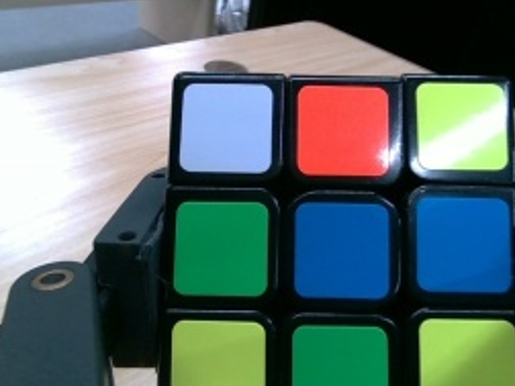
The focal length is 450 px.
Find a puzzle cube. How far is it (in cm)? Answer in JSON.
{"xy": [342, 250], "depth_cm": 7.6}
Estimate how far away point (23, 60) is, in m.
1.699
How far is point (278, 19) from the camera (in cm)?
156.1
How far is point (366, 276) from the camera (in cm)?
7.5
